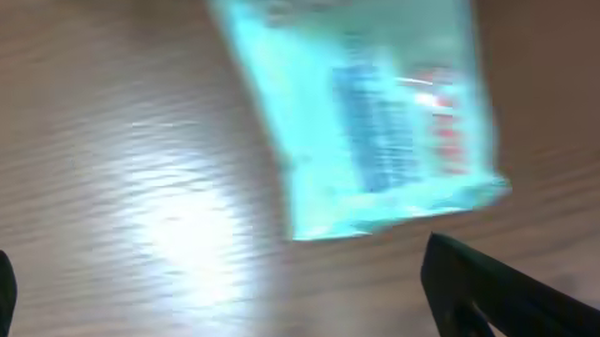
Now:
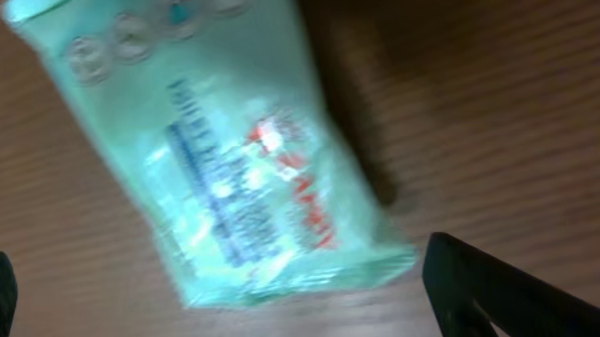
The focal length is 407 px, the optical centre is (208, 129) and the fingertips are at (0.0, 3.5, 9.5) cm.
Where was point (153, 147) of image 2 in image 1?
[314, 87]
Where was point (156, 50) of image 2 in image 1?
[346, 0]
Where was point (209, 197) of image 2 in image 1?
[359, 132]
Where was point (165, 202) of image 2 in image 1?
[309, 138]
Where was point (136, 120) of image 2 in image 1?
[305, 62]
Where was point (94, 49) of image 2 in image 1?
out of view
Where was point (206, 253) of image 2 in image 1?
[339, 185]
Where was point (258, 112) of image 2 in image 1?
[423, 61]
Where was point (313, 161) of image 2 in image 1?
[462, 102]
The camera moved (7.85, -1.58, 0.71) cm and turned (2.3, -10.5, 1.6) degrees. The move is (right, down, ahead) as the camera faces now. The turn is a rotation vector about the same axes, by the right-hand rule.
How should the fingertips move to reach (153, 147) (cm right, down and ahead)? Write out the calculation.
Same point in image 1: (314, 87)
Lens distortion: small
Without the rotation = (314, 87) rotated by (-2.3, 10.5, -1.6) degrees = (397, 97)
Disparity in x = 397 - 153 = 244 px
Pixels from centre = 397 - 208 = 189 px
Depth = (focal length · move right - pixels from centre · move ahead) / disparity = (407 · 7.85 - 189 · 0.71) / 244 = (3194.95 - 134.19) / 244 = 3060.76 / 244 = 12.5 cm
Right of the camera = (x - centre x) · depth / focal length = (153 - 208) · 12.5 / 407 = -1.7 cm
Down from the camera = (y - centre y) · depth / focal length = (147 - 129) · 12.5 / 407 = 0.6 cm
From the fingertips = (right, down, depth) - fingertips = (-1.7, 0.6, 12.5) - (0.0, 3.5, 9.5) = (-1.7, -2.9, 3.0) cm
Between the fingers? no
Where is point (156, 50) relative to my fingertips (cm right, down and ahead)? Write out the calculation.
Same point in image 1: (346, 0)
Lens distortion: small
Without the rotation = (346, 0) rotated by (-2.3, 10.5, -1.6) degrees = (429, 3)
Disparity in x = 429 - 156 = 273 px
Pixels from centre = 429 - 208 = 221 px
Depth = (focal length · move right - pixels from centre · move ahead) / disparity = (407 · 7.85 - 221 · 0.71) / 273 = (3194.95 - 156.91) / 273 = 3038.04 / 273 = 11.1 cm
Right of the camera = (x - centre x) · depth / focal length = (156 - 208) · 11.1 / 407 = -1.4 cm
Down from the camera = (y - centre y) · depth / focal length = (50 - 129) · 11.1 / 407 = -2.2 cm
From the fingertips = (right, down, depth) - fingertips = (-1.4, -2.2, 11.1) - (0.0, 3.5, 9.5) = (-1.4, -5.7, 1.6) cm
Between the fingers? no
